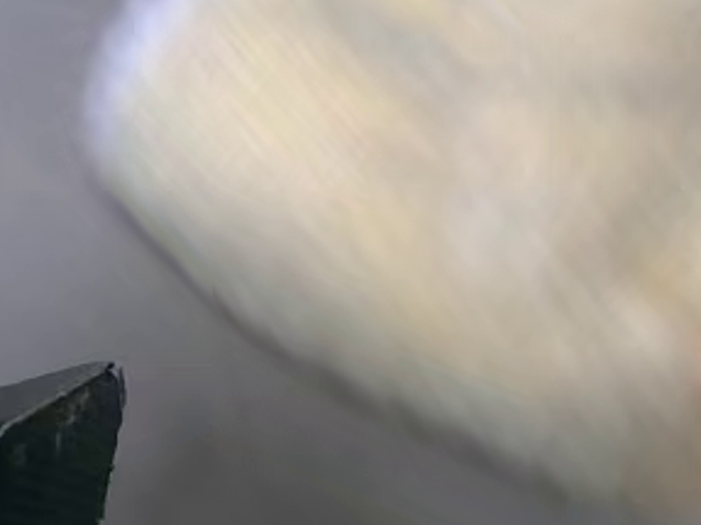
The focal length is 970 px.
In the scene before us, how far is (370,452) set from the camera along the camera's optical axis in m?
0.162

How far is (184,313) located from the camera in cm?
17.9

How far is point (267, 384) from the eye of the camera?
169 millimetres

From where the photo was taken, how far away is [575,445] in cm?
16.0

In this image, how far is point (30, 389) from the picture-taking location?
0.092 metres

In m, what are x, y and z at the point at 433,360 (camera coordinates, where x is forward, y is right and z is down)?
(0.166, 0.014, 0.017)

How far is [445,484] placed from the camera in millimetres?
158

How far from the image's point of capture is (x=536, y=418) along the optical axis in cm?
16.0

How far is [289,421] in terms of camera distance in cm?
16.5

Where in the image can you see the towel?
(562, 186)

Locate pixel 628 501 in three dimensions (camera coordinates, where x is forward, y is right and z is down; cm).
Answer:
(15.3, 4.5, 3.9)
